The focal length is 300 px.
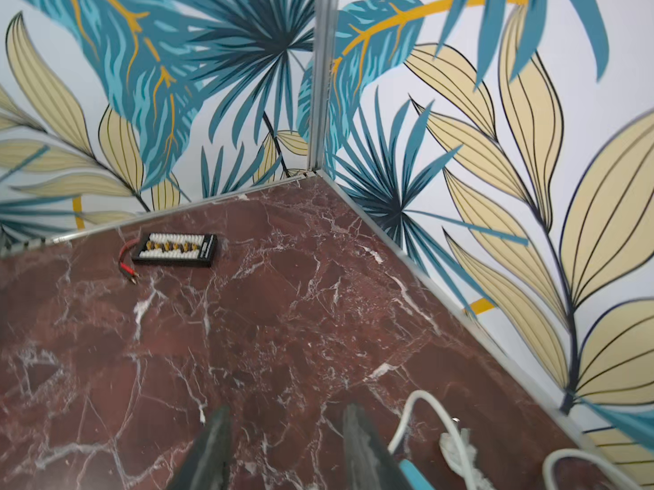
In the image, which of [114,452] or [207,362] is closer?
[114,452]

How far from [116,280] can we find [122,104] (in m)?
0.32

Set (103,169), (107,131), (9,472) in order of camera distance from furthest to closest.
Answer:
1. (103,169)
2. (107,131)
3. (9,472)

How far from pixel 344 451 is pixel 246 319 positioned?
21.5cm

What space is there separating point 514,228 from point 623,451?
10.50 inches

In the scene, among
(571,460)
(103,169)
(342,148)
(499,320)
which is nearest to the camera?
(571,460)

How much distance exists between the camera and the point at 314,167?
0.84 meters

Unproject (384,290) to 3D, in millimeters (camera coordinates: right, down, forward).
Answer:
(94, 73, 536)

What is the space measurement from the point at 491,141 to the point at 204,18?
52.3cm

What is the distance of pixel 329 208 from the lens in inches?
26.90

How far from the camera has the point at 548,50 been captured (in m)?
0.36

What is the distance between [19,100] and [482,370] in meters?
0.84

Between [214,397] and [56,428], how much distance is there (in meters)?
0.19

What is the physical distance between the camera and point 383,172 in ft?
2.07

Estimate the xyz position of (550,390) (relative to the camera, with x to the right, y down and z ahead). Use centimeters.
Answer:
(29.9, 18.6, 45.6)

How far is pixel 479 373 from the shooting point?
451mm

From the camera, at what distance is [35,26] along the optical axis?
411 mm

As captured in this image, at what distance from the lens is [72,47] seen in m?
0.45

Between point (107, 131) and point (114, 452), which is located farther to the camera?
point (107, 131)

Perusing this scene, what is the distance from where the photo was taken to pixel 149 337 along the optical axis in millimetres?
417

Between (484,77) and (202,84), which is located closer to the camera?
(484,77)

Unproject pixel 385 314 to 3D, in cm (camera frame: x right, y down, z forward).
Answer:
(8.9, 10.4, 50.0)

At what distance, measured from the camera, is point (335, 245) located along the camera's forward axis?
603 mm
